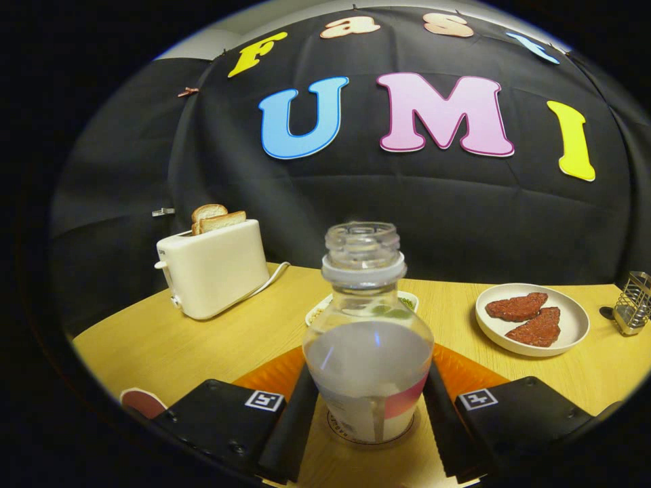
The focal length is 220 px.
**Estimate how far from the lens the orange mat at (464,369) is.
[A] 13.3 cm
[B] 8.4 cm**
[B]

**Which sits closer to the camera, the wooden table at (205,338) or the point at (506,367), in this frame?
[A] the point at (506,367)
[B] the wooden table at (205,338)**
[A]

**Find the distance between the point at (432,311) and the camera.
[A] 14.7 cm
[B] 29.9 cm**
[B]

